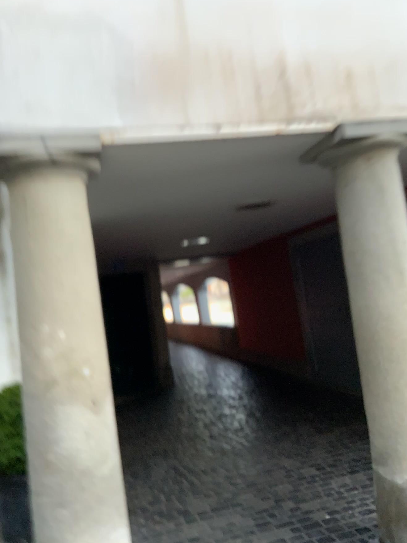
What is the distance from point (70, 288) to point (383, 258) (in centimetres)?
154

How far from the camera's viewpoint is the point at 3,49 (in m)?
2.11

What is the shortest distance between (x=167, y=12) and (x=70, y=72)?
56 cm

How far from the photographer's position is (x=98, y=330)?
2.23m

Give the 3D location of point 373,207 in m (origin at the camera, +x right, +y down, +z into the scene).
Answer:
(0.88, -0.33, 2.58)

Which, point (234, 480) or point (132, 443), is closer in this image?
point (234, 480)

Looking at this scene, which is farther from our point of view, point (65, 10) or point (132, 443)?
point (132, 443)

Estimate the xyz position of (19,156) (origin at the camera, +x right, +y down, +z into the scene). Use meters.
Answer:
(-0.78, -0.49, 2.09)

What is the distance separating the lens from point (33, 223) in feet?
6.92

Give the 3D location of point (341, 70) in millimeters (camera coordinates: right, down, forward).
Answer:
(703, -1024, 2520)

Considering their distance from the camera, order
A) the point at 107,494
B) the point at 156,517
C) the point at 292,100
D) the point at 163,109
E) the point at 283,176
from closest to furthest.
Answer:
the point at 107,494, the point at 163,109, the point at 292,100, the point at 156,517, the point at 283,176

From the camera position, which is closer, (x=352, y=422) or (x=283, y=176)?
(x=283, y=176)

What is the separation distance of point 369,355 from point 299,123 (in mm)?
1248

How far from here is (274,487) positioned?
3478mm

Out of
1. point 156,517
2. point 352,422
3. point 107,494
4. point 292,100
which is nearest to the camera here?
point 107,494

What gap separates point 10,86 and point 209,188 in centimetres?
188

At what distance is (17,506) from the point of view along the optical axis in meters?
3.15

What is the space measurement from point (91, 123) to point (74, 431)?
1.31 meters

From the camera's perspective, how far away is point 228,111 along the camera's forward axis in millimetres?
2364

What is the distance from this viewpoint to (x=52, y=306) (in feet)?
6.87

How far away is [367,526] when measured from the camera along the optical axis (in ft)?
9.37

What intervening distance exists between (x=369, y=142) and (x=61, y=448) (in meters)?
2.05

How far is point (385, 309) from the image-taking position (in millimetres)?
2540
